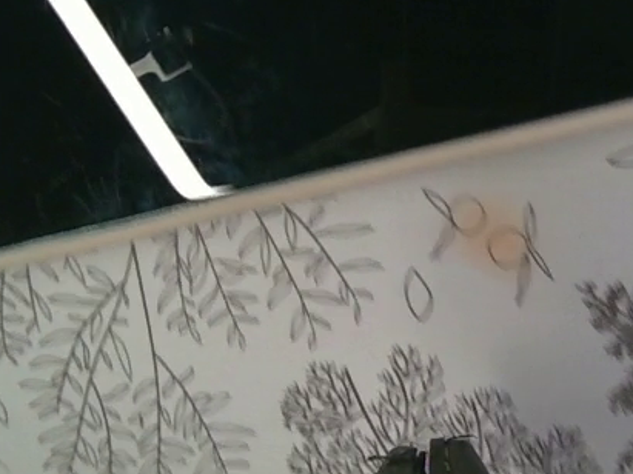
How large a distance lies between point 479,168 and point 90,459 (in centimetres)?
9.5

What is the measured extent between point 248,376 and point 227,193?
0.035 meters

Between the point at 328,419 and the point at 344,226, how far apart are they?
0.038 m

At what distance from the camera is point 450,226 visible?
0.109 m

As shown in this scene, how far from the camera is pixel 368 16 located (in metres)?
0.102

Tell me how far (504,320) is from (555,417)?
0.022 m

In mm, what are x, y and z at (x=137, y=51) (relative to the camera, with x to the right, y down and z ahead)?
(-28, -29, 110)

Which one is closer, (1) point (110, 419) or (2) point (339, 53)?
(2) point (339, 53)

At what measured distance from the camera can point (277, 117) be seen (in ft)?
0.359

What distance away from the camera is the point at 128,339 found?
5.02 inches

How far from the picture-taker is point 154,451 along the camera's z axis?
5.29 inches

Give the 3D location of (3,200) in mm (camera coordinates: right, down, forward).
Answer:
(-53, -6, 123)

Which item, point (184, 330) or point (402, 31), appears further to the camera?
point (184, 330)

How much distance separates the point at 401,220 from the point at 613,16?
4.6 cm

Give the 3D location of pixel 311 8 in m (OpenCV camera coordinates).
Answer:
(0.000, -0.035, 0.103)

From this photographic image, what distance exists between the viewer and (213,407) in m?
0.129

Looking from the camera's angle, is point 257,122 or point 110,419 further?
point 110,419

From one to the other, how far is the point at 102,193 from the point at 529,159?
72 millimetres

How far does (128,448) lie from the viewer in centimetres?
13.5

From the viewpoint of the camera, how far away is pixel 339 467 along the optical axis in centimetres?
12.8

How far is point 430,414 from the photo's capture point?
0.121m
